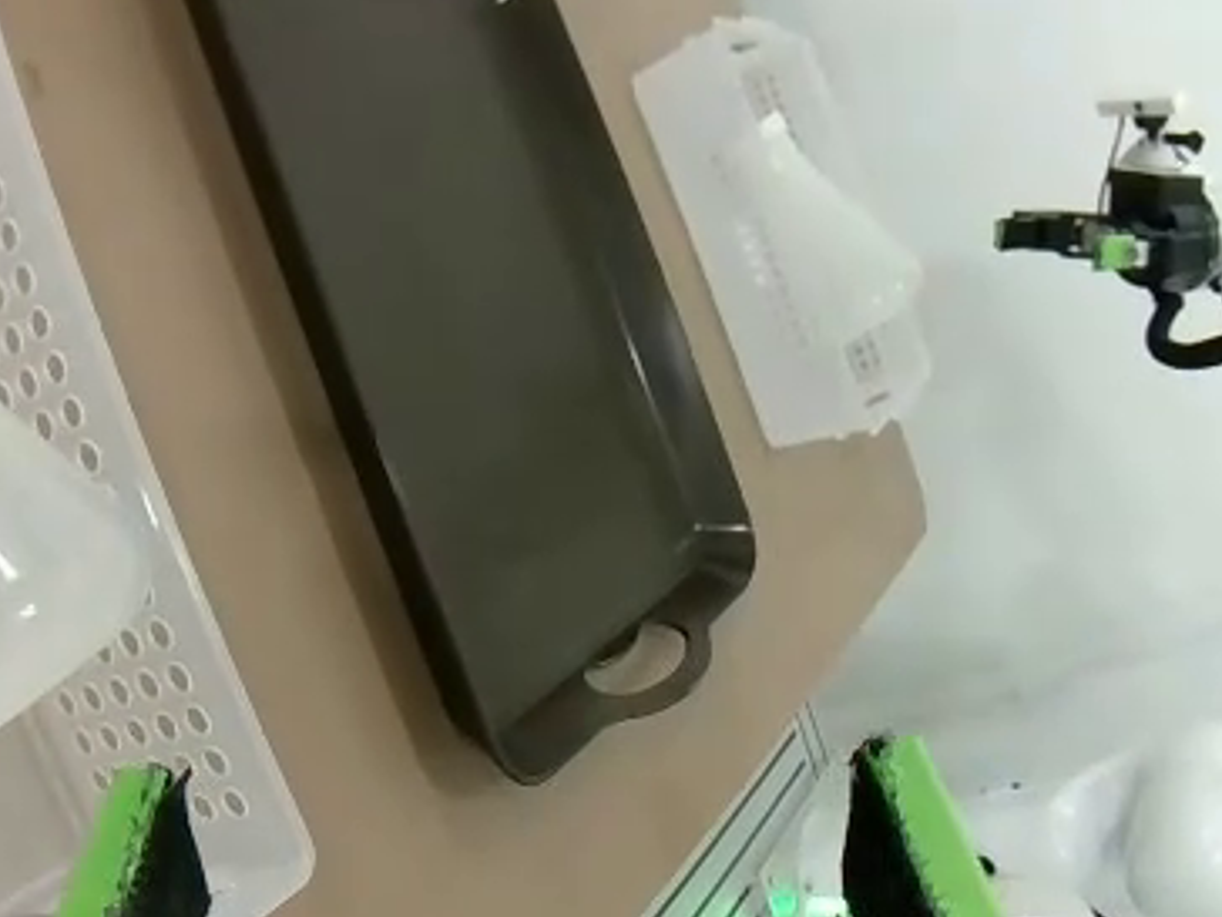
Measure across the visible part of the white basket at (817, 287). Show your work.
Real size ≈ 28.6 cm
Edge pixels: (717, 26), (870, 428)
Apparent size = sqrt((870 - 717)^2 + (428 - 26)^2) = 430 px
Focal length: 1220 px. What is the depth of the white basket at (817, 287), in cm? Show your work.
Depth = focal length * real size / apparent size = 1220 * 28.6 / 430 = 81.1 cm
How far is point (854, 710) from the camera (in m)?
1.84
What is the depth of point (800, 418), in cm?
81.5
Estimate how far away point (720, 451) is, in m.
0.66
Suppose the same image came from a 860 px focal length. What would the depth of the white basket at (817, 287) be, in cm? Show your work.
Depth = focal length * real size / apparent size = 860 * 28.6 / 430 = 57.2 cm
